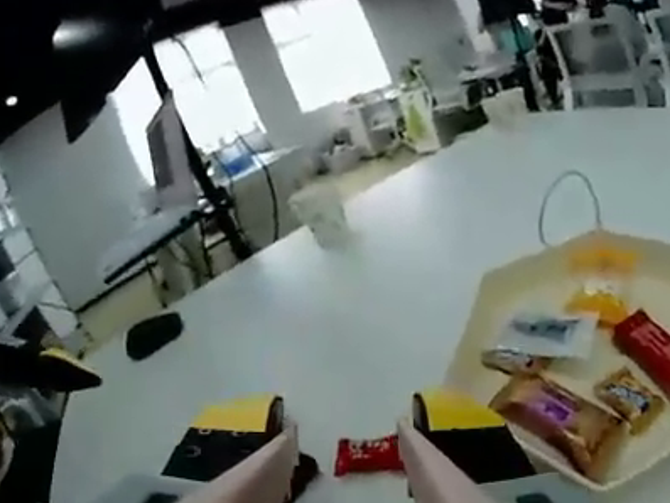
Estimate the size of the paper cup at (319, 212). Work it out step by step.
Actual size ~ 9.4 cm
Opposite edges: (311, 188), (331, 248)
Size in the image = sqrt((331 - 311)**2 + (248 - 188)**2) = 63 px
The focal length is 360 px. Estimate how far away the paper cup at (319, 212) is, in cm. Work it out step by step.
Depth = focal length * actual size / size in the image = 360 * 9.4 / 63 = 53.7 cm
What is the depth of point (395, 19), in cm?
517.0
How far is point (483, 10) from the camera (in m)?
3.092
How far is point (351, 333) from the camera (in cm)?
34.4
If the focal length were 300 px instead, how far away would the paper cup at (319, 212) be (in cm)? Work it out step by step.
Depth = focal length * actual size / size in the image = 300 * 9.4 / 63 = 44.8 cm
